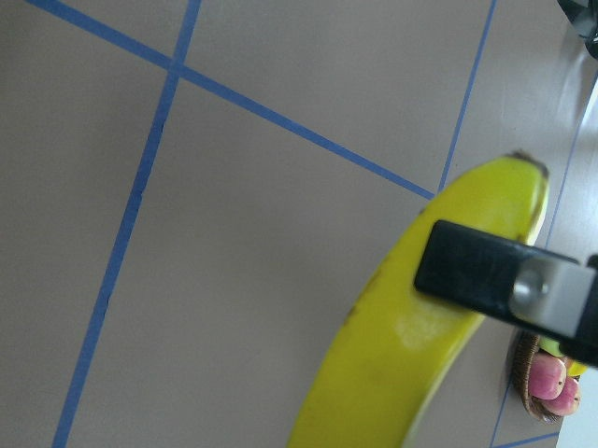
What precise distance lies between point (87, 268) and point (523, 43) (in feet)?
2.235

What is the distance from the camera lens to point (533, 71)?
27.35 inches

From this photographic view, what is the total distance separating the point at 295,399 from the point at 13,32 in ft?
1.369

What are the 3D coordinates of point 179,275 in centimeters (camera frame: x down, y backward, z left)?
(4.3, -37.1, 10.2)

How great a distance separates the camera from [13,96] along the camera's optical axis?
0.912 ft

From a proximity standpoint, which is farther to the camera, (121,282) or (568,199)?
(568,199)

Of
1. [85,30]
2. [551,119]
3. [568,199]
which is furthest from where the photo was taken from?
[568,199]

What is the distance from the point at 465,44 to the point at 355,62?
0.687 feet

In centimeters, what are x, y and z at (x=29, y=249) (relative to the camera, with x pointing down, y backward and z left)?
(1.6, -29.8, 18.6)

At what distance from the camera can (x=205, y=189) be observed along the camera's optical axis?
373 millimetres

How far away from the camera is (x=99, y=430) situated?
13.74 inches

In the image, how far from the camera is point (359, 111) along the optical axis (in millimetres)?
472

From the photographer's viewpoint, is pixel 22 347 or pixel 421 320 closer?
pixel 421 320

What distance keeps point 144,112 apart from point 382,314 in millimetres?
274

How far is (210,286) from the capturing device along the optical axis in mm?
391

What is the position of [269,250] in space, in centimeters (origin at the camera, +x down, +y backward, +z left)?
(2.4, -42.6, 2.9)

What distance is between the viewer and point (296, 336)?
0.467 meters

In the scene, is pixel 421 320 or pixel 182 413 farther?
pixel 182 413

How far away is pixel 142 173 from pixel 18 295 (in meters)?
0.121

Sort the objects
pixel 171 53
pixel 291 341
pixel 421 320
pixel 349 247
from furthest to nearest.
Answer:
1. pixel 349 247
2. pixel 291 341
3. pixel 171 53
4. pixel 421 320

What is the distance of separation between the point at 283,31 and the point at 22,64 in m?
0.215

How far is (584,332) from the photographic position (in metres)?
0.098

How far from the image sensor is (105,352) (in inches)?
13.44
